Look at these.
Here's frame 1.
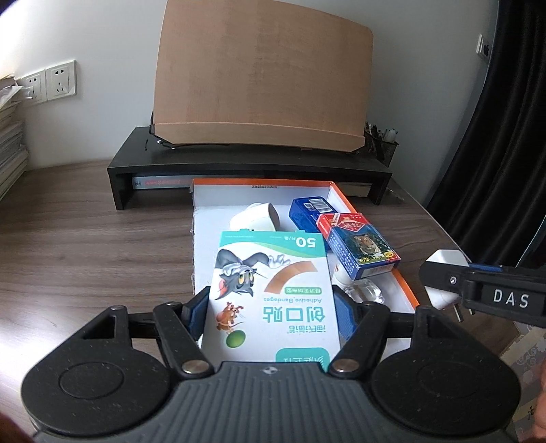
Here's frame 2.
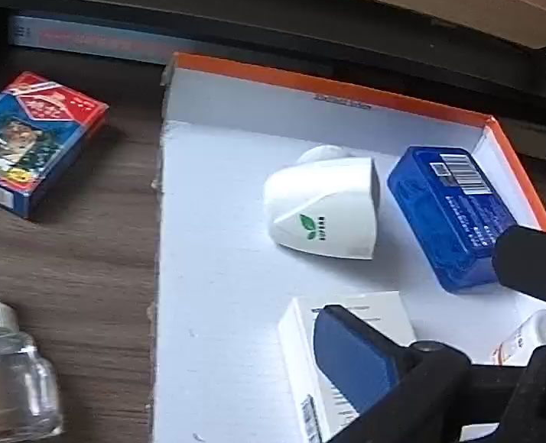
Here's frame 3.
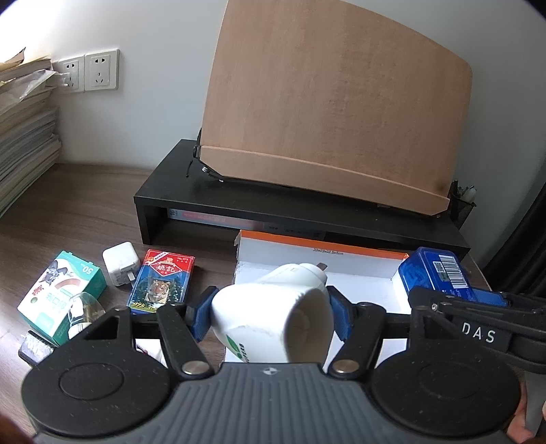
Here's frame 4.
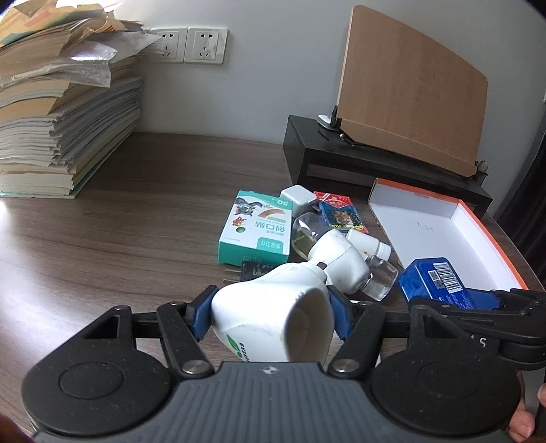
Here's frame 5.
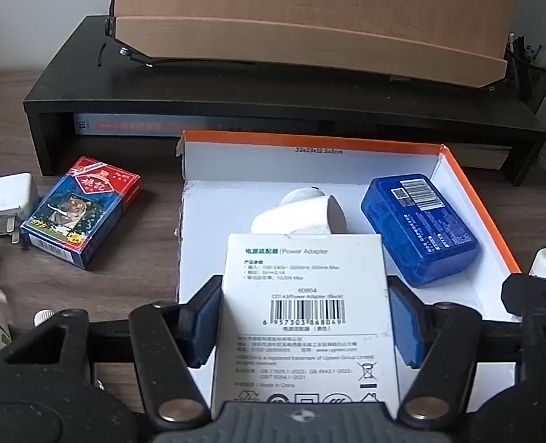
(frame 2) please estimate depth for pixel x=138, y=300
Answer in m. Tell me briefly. From the lens, pixel x=138, y=300 is about 0.262 metres away.
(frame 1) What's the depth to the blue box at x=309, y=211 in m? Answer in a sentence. The blue box at x=309, y=211 is at a depth of 0.362 metres.
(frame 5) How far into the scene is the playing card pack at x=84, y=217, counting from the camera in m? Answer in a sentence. The distance between the lens and the playing card pack at x=84, y=217 is 0.283 metres.
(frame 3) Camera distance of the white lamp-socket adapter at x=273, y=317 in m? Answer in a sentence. Measured from the camera, the white lamp-socket adapter at x=273, y=317 is 0.092 metres away.
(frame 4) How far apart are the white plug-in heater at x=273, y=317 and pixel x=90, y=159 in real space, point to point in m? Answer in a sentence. The distance separating the white plug-in heater at x=273, y=317 and pixel x=90, y=159 is roughly 0.390 metres.
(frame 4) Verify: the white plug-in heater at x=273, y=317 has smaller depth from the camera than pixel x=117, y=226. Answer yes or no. yes
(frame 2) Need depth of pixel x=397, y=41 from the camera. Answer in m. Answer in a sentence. From where the picture was taken, pixel x=397, y=41 is about 0.357 metres away.
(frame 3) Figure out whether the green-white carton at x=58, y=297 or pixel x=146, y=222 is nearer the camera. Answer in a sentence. For pixel x=146, y=222 versus the green-white carton at x=58, y=297, closer to the camera is the green-white carton at x=58, y=297.
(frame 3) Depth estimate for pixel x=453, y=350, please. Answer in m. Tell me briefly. The z-distance from the camera to pixel x=453, y=350 is 0.057 metres.
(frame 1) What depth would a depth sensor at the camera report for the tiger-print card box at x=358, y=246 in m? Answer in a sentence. The tiger-print card box at x=358, y=246 lies at roughly 0.253 metres from the camera.
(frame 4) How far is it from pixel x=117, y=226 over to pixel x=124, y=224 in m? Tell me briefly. Pixel x=117, y=226 and pixel x=124, y=224 sit about 0.010 metres from each other.
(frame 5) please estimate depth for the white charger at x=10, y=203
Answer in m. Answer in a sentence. In camera coordinates, the white charger at x=10, y=203 has a depth of 0.268 metres.
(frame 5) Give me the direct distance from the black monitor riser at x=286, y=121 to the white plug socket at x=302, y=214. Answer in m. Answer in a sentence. The straight-line distance between the black monitor riser at x=286, y=121 and the white plug socket at x=302, y=214 is 0.109 metres.
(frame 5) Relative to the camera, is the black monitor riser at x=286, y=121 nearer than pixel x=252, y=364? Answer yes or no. no
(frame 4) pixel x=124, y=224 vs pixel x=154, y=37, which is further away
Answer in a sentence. Given pixel x=124, y=224 and pixel x=154, y=37, the farther one from the lens is pixel x=154, y=37.
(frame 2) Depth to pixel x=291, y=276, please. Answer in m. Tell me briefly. The distance from the camera to pixel x=291, y=276 is 0.298 metres.
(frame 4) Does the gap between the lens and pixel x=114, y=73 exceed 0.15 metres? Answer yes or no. yes
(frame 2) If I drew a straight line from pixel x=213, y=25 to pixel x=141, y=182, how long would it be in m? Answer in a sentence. A straight line from pixel x=213, y=25 to pixel x=141, y=182 would be 0.099 metres long.
